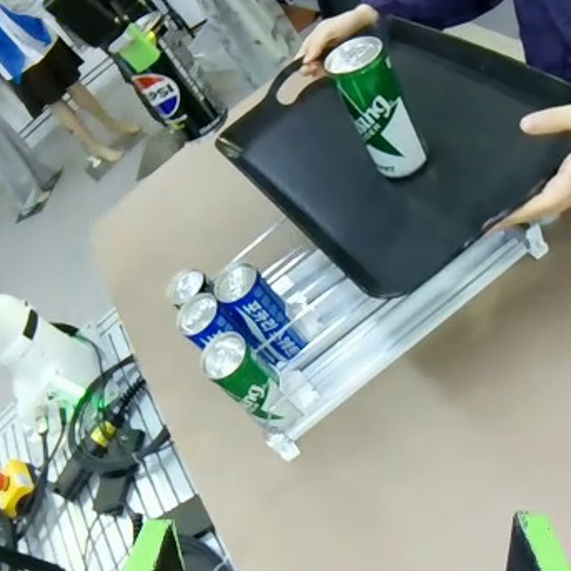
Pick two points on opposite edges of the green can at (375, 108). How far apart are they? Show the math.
True size ≈ 4.9 cm
Edge pixels: (353, 120), (401, 96)
Apparent size = √((401 − 353)² + (120 − 96)²) = 54 px
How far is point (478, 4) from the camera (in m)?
0.74
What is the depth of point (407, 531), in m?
0.56
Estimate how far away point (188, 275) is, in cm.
68.4
